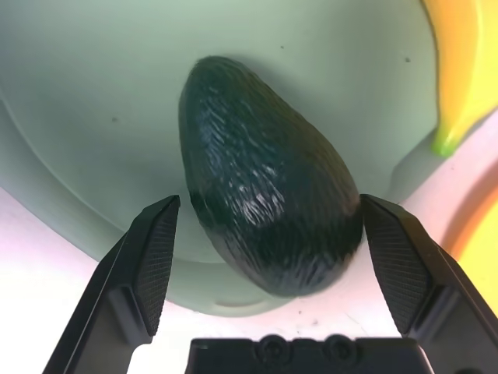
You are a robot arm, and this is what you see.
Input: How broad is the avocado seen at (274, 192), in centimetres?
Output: 5.4 centimetres
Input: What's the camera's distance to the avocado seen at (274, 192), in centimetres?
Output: 9.5 centimetres
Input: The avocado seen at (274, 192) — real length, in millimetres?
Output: 82 millimetres
